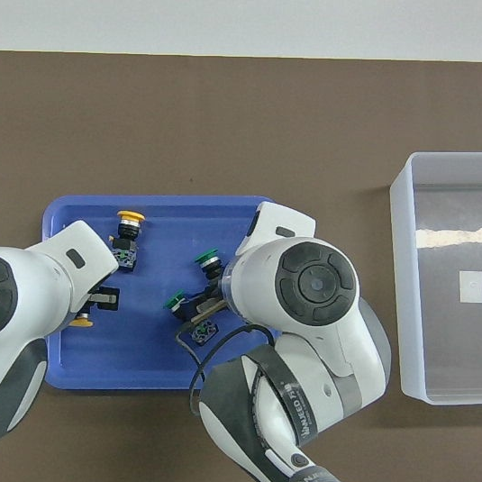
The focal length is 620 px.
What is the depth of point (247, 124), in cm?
92.3
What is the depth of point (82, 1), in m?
0.943
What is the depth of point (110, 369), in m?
0.856
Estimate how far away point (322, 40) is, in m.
0.939
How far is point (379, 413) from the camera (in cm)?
86.1
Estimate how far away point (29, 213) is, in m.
0.893
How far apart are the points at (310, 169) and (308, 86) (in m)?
0.133
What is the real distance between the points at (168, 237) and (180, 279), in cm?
6.3
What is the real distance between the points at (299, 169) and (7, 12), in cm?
50.2
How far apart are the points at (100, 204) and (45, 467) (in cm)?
37.1
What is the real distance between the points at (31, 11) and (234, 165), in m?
0.392
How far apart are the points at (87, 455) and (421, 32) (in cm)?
79.8
